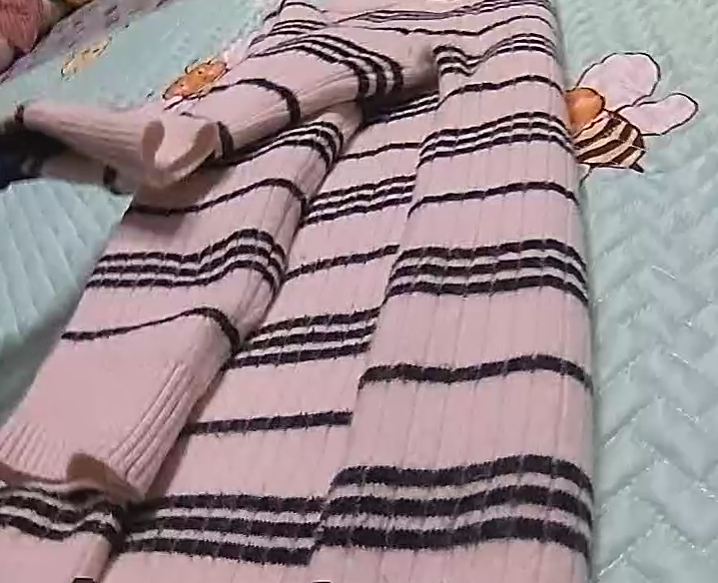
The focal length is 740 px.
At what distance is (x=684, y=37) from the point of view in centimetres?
36.4

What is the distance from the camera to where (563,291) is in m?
0.24

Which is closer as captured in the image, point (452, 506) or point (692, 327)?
point (452, 506)

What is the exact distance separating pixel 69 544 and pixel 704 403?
21.6 cm

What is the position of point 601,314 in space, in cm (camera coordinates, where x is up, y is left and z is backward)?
(-0.6, -8.4, -24.9)

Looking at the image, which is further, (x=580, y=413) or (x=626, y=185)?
(x=626, y=185)

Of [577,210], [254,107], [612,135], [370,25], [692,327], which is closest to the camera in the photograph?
[692,327]

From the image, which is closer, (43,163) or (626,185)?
(626,185)

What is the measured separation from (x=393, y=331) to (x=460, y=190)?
0.247 feet

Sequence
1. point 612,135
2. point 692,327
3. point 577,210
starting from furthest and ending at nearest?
point 612,135 > point 577,210 > point 692,327

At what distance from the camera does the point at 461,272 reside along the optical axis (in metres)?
0.26

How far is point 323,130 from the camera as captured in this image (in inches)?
15.34

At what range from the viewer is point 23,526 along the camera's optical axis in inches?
9.69

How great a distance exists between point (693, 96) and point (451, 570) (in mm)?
254

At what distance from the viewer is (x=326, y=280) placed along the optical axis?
12.40 inches

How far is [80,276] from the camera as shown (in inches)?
15.92

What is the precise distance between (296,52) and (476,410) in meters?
0.30

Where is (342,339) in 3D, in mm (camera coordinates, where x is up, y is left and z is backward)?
(-18, 6, -282)

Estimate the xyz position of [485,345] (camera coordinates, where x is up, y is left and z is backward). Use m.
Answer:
(-0.016, -0.040, -0.232)

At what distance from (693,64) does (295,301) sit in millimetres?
236

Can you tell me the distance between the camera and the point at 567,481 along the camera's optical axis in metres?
0.19

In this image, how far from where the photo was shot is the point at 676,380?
0.705 feet

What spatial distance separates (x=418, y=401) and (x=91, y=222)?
313mm
